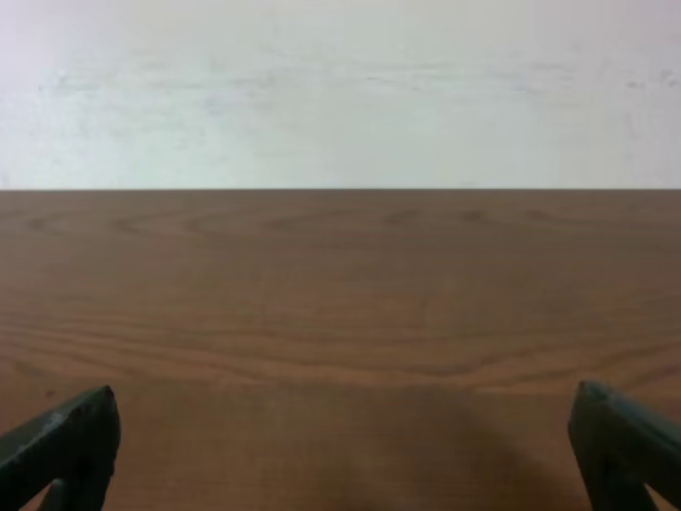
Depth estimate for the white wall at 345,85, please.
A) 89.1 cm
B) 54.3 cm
B)
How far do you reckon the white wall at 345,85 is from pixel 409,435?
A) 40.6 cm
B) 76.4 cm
A)
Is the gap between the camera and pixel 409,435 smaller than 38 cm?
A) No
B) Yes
B)
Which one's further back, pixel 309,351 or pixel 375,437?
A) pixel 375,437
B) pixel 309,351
B)
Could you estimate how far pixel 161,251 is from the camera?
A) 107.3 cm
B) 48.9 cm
B)
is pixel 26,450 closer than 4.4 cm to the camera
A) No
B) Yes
A)
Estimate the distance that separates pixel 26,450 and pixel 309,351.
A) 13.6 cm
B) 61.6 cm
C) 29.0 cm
C)
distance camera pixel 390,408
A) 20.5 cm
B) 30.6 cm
B)
